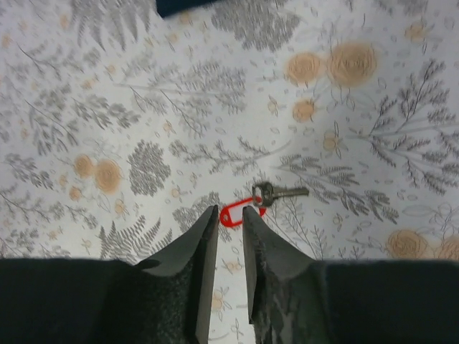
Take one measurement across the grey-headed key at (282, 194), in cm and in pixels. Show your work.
Physical span ≈ 5.2 cm
Edges: (252, 194), (308, 194)
Apparent span = 308 - 252 = 56 px
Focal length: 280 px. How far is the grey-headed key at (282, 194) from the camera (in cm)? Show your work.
Depth = focal length * physical span / apparent span = 280 * 5.2 / 56 = 26.0 cm
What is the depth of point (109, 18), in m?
0.334
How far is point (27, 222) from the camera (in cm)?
38.7
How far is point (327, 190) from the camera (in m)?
0.249
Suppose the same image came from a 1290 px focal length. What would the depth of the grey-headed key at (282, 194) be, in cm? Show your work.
Depth = focal length * physical span / apparent span = 1290 * 5.2 / 56 = 119.8 cm
